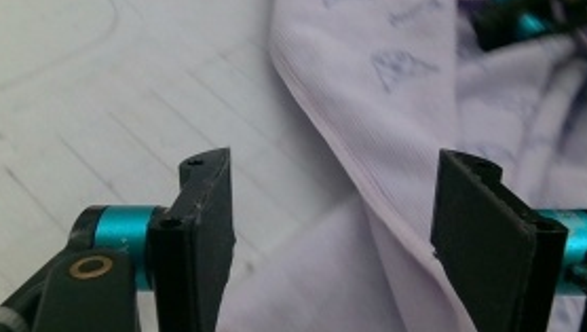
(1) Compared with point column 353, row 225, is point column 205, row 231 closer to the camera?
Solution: Yes.
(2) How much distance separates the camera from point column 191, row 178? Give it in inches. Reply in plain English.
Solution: The picture puts point column 191, row 178 at a depth of 3.5 inches.
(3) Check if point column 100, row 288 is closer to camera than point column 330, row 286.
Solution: Yes.
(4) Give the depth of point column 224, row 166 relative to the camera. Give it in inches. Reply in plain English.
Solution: From the viewpoint of this photo, point column 224, row 166 is 3.8 inches away.
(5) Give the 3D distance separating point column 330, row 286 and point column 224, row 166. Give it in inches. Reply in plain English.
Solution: The distance from point column 330, row 286 to point column 224, row 166 is 2.7 inches.
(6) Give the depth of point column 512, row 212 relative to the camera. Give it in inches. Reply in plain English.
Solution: The distance between the lens and point column 512, row 212 is 3.0 inches.
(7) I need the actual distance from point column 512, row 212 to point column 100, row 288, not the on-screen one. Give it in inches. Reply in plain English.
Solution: Measured point to point, point column 512, row 212 and point column 100, row 288 are 2.5 inches apart.
